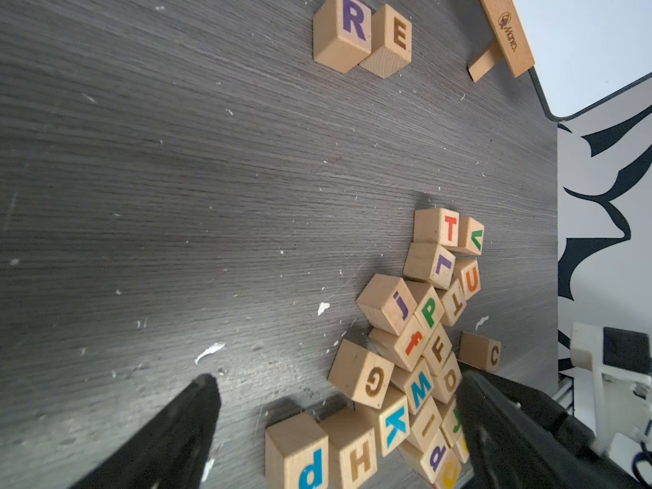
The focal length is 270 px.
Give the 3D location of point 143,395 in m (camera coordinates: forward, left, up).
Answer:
(0.137, 0.089, -0.069)

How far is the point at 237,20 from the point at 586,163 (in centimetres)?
68.3

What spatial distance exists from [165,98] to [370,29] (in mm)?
142

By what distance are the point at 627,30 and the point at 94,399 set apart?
0.500 metres

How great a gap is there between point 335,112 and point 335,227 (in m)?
0.081

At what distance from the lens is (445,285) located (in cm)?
23.7

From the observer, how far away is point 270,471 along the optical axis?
166 millimetres

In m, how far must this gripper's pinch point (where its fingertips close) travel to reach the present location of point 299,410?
0.110

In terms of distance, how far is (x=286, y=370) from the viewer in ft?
0.598

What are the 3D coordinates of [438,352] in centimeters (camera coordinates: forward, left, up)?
(23.1, -9.5, -8.5)

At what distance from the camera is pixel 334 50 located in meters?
0.184

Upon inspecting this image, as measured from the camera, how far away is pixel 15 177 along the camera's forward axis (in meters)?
0.111

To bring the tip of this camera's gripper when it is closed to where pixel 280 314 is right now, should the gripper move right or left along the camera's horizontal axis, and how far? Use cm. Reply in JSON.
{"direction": "left", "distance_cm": 3.1}

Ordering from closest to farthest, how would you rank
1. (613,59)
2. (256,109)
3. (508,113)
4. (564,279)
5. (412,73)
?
(256,109), (412,73), (613,59), (508,113), (564,279)

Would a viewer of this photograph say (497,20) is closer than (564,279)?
Yes

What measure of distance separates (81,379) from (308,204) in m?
0.143

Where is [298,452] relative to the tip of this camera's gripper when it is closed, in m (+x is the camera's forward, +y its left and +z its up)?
(0.059, 0.017, -0.061)

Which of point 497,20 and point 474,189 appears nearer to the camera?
point 497,20

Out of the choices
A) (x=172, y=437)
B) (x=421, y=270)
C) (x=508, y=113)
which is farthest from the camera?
(x=508, y=113)

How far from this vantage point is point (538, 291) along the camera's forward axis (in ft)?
1.469

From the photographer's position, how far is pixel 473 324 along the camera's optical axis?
1.061ft

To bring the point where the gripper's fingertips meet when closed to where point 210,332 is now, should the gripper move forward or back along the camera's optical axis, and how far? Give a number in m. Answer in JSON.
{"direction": "forward", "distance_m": 0.058}

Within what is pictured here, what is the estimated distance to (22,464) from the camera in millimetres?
114

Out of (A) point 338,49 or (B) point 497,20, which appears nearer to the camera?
(A) point 338,49

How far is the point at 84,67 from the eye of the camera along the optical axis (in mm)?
122

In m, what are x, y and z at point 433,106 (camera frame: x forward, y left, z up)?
(0.275, -0.111, 0.132)
